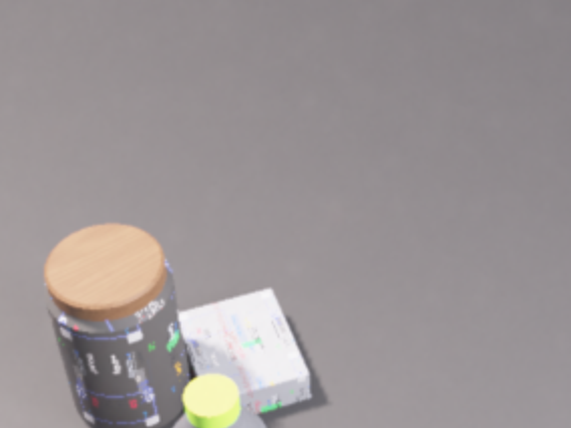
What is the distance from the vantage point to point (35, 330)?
937 mm

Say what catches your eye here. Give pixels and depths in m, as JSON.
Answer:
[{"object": "box", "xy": [248, 350], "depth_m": 0.876}, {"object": "jar", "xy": [117, 328], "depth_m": 0.783}]

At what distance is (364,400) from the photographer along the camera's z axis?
873 millimetres

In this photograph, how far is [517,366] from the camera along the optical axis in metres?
0.888

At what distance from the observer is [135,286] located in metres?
0.782

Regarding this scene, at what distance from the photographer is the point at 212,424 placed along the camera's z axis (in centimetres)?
69.5

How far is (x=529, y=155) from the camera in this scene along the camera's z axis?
1054mm

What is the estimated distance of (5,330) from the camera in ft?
3.080

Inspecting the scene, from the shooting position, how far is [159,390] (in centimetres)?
83.5
